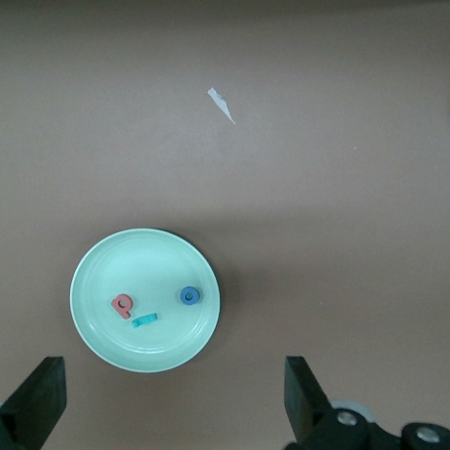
Q1. Sideways adjustment for the green plate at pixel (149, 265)? I need it in mm.
A1. Left by 58 millimeters.

Q2. After a 200 millimeters push forward along its pointing axis, is the end effector still shy of the green plate?
A2. Yes.

